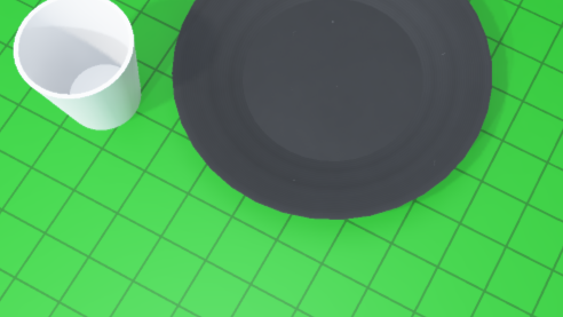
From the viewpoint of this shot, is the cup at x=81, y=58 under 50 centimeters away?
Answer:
No.
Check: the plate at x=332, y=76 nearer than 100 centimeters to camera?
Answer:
Yes.
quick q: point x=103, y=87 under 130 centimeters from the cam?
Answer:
Yes.
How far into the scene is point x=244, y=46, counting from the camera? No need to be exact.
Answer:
74 centimeters.
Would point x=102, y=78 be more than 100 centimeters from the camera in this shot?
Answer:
No.
